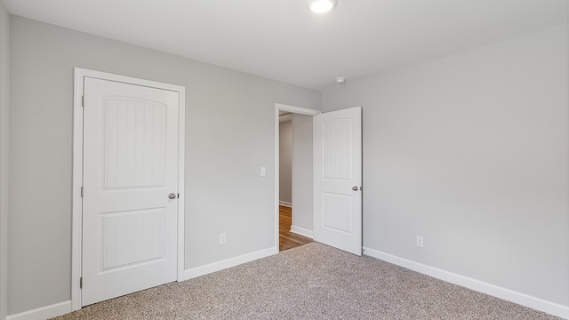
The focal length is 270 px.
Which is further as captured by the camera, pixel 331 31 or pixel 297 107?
pixel 297 107

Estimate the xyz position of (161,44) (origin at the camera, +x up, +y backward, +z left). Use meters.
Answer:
(1.09, -2.52, 1.16)

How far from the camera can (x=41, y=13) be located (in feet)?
6.51

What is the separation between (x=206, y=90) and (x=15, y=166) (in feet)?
5.63

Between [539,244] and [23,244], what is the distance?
4.15 metres

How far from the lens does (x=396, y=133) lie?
10.5 ft

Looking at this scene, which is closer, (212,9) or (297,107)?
(212,9)

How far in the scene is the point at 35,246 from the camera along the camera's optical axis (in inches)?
81.7

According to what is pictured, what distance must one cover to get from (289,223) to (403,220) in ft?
8.14

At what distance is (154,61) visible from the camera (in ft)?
8.62

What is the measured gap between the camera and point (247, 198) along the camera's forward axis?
3.33 metres

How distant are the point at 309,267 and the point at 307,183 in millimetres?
1546

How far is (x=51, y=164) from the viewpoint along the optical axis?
214 centimetres

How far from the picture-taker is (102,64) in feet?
7.72

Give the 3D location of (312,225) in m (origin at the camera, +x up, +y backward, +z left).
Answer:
(-1.05, -4.26, -0.45)

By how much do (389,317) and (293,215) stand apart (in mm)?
2623

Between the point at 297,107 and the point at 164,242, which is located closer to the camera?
the point at 164,242

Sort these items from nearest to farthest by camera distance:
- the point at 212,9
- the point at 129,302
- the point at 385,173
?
the point at 212,9
the point at 129,302
the point at 385,173

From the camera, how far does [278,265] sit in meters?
3.16

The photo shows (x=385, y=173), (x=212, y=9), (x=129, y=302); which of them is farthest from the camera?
(x=385, y=173)

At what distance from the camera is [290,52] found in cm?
268

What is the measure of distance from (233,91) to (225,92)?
0.36 feet

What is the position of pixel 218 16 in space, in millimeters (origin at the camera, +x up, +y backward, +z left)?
(1089, -2018, 502)
